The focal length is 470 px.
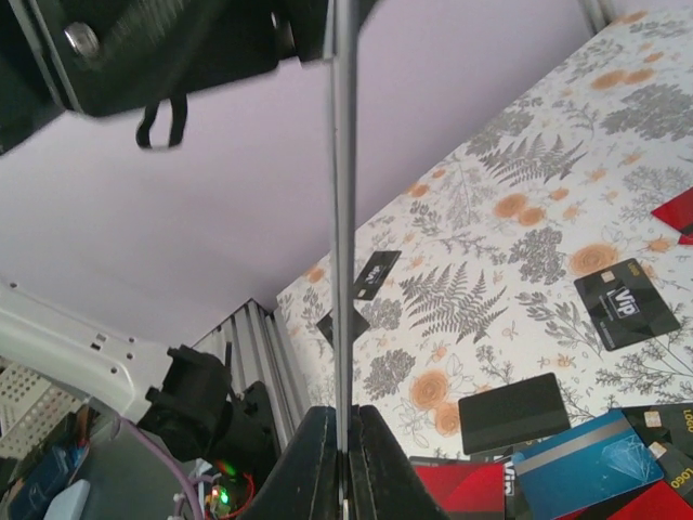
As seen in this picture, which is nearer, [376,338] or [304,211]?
[376,338]

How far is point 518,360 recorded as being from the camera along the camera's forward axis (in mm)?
410

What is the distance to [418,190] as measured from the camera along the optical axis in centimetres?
71.5

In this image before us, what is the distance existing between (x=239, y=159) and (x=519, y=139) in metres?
0.398

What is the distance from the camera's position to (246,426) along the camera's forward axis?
48.5 centimetres

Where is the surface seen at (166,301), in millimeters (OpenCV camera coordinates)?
(-291, 67, 742)

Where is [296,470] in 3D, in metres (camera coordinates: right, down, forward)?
(-0.007, 0.030, 0.065)

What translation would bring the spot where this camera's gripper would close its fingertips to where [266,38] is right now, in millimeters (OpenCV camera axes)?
(-29, -113, 68)

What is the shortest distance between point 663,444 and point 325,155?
553mm

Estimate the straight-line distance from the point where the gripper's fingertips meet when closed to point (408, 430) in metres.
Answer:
0.356

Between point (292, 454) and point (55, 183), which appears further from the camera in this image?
point (55, 183)

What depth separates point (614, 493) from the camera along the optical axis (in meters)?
0.295

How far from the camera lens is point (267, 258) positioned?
0.759 m

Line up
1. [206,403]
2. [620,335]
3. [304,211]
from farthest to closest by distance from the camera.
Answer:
[304,211] → [206,403] → [620,335]

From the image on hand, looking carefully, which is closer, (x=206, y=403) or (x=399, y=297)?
(x=206, y=403)

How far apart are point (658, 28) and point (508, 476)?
63.5 cm

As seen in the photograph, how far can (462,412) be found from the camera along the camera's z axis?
0.403m

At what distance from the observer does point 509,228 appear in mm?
534

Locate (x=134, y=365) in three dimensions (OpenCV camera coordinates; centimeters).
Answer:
(-19.2, 9.6, 41.5)

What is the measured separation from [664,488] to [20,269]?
769 millimetres

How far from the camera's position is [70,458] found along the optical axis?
71.0 centimetres

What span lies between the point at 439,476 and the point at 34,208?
0.611m

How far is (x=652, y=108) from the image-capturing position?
53.1 centimetres

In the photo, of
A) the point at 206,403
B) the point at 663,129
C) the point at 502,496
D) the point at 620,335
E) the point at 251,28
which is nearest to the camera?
the point at 251,28

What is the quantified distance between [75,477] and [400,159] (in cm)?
70.7

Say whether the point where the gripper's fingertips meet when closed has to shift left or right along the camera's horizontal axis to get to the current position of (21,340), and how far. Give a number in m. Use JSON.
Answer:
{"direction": "left", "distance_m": 0.271}

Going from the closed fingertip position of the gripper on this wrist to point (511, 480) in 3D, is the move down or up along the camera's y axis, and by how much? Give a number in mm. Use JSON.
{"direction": "down", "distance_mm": 127}
